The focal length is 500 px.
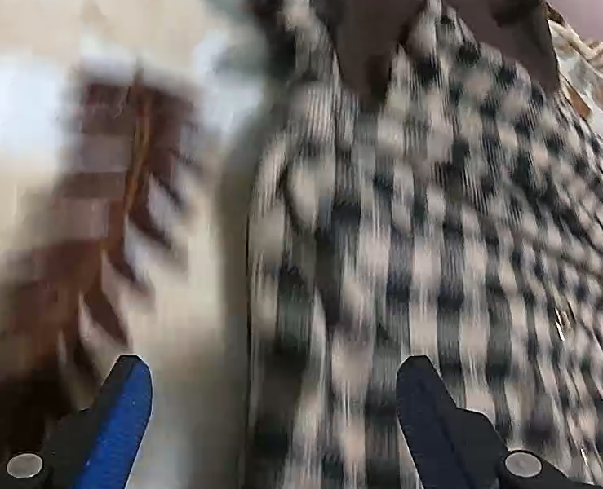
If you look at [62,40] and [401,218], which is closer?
[62,40]

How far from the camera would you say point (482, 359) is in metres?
0.215

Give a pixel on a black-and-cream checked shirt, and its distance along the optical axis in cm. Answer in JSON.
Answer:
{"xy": [444, 220], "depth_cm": 24.4}

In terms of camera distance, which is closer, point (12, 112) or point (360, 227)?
point (12, 112)

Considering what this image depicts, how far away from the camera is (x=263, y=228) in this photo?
17.1 cm

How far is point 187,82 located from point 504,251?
185 mm

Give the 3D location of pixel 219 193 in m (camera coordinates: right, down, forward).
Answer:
(-0.031, -0.020, 0.191)

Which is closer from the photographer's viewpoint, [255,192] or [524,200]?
[255,192]

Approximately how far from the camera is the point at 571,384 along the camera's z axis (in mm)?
258

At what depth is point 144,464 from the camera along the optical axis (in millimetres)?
133

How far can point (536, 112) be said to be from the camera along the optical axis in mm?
292

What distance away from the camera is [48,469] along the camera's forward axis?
0.235 ft

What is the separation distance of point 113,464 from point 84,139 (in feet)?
0.384

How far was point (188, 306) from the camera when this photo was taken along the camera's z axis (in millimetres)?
165

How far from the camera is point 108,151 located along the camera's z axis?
0.550ft

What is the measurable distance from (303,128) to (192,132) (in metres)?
0.045

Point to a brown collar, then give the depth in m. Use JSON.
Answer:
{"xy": [493, 7], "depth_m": 0.414}

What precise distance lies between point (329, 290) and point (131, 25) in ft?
0.468

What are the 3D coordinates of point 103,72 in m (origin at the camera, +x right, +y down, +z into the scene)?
(-0.077, -0.067, 0.178)
